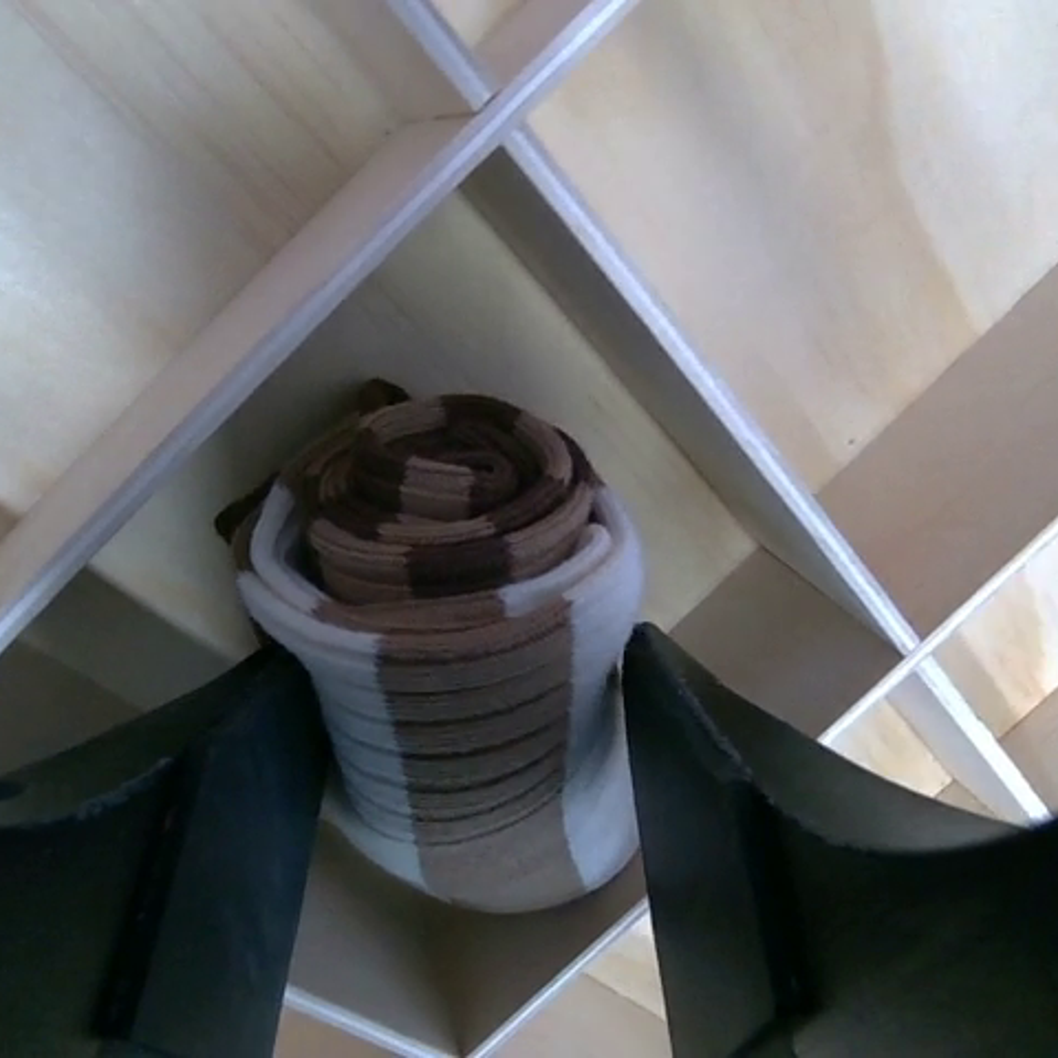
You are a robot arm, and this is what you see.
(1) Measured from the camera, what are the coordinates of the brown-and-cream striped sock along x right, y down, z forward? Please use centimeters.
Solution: [-0.8, 1.3, 10.9]
